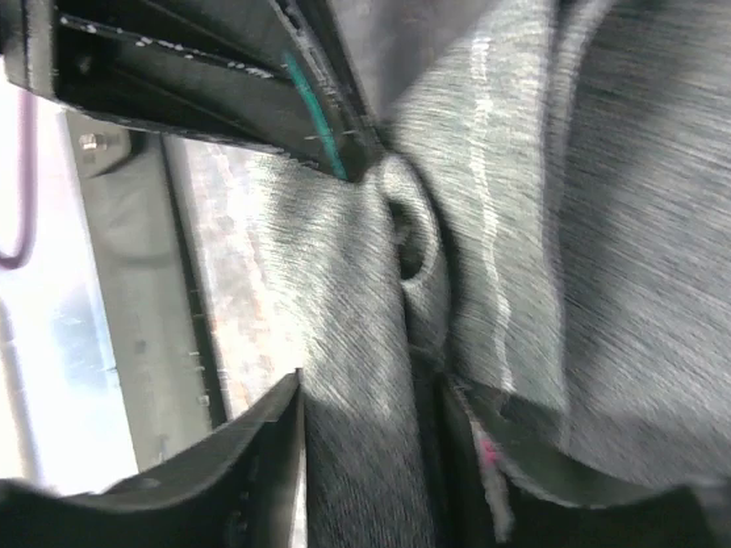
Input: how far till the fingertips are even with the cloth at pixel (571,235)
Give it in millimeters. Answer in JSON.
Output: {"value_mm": 12}
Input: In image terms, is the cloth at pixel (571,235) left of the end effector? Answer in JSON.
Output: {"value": false}
